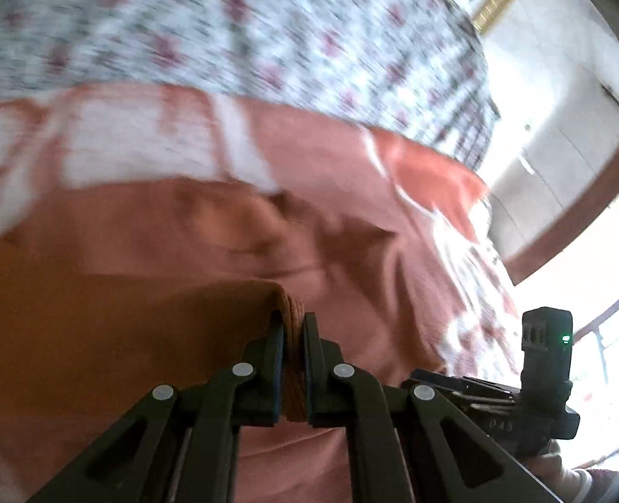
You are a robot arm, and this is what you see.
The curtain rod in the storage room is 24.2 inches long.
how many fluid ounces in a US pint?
16 fluid ounces
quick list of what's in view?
gripper jaws, brownish-orange cloth, patterned fabric, black device with green light, tiled floor
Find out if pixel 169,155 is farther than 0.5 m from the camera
no
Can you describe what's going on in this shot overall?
A black two-fingered gripper is pinching a fold of brownish-orange fabric that's spread over a bed-like surface. Patterned fabric lies behind it, and a second black device with a small green light is at the right. Pale floor tiles show at the upper right.
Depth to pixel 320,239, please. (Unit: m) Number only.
0.343
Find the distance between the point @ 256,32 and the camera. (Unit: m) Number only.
0.233
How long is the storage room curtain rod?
24.2 inches
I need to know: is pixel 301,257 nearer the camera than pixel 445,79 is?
yes
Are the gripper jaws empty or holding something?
holding some fabric
